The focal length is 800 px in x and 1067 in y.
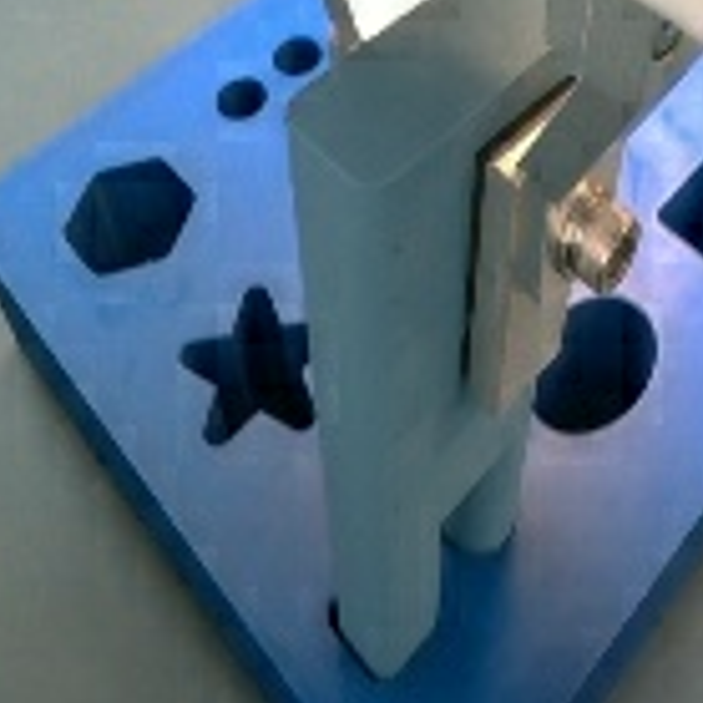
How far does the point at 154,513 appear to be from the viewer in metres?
0.24

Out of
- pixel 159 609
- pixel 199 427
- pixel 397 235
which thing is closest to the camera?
pixel 397 235

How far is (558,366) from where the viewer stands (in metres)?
0.25

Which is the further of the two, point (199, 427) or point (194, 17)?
point (194, 17)

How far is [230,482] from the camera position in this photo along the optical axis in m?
0.22

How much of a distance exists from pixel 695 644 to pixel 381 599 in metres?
0.12

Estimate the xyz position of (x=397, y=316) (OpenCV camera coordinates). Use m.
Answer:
(0.007, -0.004, 0.124)

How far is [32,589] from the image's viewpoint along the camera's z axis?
0.865ft

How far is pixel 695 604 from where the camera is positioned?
239 mm

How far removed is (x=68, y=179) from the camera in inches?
11.24

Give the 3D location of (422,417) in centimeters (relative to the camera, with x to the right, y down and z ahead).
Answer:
(1.3, 0.9, 14.3)

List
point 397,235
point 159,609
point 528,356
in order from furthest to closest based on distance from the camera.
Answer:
point 159,609 > point 528,356 > point 397,235

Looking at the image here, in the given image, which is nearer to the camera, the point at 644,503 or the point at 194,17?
the point at 644,503

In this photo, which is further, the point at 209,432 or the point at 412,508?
the point at 209,432

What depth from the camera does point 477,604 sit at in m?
0.19

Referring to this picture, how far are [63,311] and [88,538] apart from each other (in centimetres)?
5.9

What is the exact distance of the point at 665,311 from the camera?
0.769ft

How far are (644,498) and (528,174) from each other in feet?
0.37

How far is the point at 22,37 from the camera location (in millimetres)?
420

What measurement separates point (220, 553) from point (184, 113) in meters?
0.14

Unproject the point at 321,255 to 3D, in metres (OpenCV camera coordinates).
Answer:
(-0.004, -0.011, 0.126)

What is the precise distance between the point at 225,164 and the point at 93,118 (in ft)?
0.18

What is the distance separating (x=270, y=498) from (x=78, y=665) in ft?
0.28
